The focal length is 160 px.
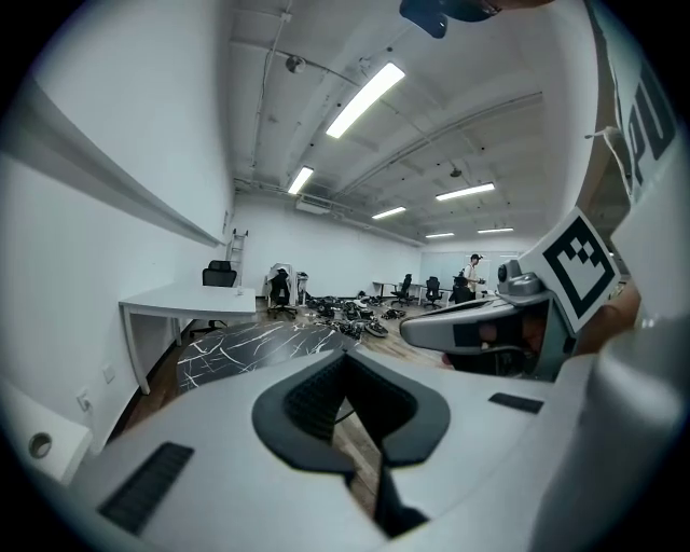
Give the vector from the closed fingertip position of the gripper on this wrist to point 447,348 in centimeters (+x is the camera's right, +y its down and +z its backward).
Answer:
(8.2, 1.5, -1.0)

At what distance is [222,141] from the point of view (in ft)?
5.71

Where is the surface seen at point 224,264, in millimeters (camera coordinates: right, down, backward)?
(-1832, -85, -2154)

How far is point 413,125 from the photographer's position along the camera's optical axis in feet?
5.35

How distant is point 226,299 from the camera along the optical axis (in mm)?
1190

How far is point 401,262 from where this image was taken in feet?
22.07

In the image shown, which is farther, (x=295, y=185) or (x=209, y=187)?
(x=295, y=185)

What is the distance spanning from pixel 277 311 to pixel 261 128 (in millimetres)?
3592

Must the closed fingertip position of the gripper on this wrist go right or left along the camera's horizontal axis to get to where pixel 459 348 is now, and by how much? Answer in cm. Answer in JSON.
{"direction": "right", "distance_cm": 8.9}

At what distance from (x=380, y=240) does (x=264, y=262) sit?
4245 mm

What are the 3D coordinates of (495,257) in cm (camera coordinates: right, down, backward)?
(524.6, -45.9, -446.3)

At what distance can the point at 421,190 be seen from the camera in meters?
4.28

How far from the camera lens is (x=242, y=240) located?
4.08 metres

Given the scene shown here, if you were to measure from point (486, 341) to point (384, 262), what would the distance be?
638.4 centimetres

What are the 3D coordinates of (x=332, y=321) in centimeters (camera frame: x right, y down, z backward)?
(-24.2, 102.1, -311.7)

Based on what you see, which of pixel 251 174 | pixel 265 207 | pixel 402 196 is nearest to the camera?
pixel 251 174

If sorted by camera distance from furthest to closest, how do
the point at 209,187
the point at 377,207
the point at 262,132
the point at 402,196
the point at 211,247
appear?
the point at 377,207
the point at 402,196
the point at 211,247
the point at 262,132
the point at 209,187

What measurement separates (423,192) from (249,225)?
5.22m

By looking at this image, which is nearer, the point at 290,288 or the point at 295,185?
the point at 290,288

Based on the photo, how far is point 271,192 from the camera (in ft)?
14.46

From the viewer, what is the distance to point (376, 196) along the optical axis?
16.378 feet

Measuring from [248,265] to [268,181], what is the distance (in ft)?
7.86

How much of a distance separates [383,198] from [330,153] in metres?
2.59

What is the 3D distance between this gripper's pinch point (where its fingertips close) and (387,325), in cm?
350.8

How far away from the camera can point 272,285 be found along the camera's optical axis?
295.4 centimetres

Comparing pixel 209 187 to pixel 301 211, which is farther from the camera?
pixel 301 211

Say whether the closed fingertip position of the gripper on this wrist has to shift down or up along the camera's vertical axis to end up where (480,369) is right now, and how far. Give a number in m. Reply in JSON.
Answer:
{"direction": "down", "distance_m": 0.032}
